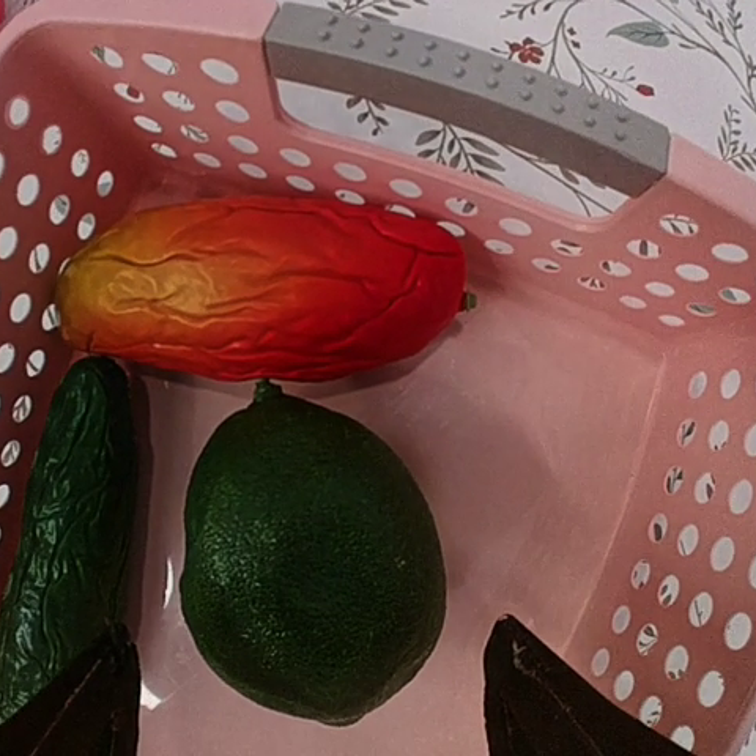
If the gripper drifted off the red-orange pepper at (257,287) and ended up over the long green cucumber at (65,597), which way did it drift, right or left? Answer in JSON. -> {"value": "left"}
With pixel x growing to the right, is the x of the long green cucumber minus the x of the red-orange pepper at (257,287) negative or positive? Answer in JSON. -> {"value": "negative"}
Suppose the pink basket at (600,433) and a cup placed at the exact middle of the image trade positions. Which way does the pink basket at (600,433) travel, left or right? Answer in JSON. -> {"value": "left"}
